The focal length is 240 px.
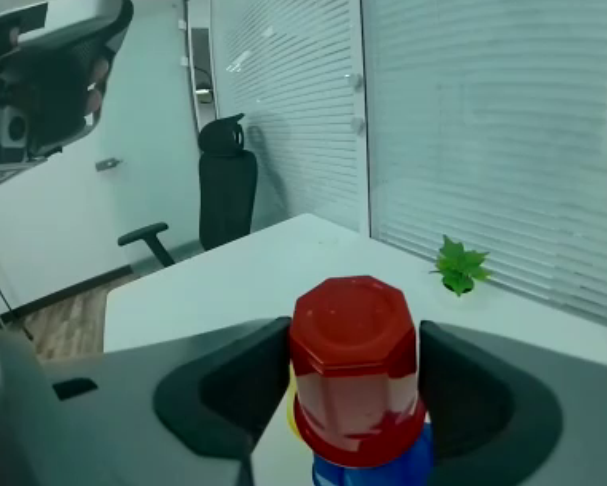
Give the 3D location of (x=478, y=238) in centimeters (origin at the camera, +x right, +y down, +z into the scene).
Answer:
(31.4, -0.1, 36.5)

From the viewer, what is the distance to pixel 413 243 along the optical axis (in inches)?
19.39

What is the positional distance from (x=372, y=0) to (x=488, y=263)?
57.6 cm

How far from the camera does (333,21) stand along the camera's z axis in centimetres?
42.3

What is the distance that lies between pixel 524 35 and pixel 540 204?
0.26 metres

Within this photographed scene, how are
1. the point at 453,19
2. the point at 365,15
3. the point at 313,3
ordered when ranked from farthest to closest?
the point at 313,3, the point at 365,15, the point at 453,19

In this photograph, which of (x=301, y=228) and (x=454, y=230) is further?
(x=301, y=228)

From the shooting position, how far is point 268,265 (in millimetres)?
547

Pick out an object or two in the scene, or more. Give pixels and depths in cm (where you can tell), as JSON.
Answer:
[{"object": "red plastic cup", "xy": [356, 370], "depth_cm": 7.6}, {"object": "blue plastic cups", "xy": [383, 482]}]

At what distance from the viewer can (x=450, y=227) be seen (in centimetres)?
40.7

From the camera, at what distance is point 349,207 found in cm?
62.1

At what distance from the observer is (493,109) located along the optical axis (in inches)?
10.22

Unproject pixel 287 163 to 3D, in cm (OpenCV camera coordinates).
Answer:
(-6.1, -27.5, 81.9)

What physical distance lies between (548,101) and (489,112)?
0.303 ft

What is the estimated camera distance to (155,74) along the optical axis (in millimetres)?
1603

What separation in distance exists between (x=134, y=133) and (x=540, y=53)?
2.39 meters

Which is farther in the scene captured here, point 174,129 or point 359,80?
point 174,129

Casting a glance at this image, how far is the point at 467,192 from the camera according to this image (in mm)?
352
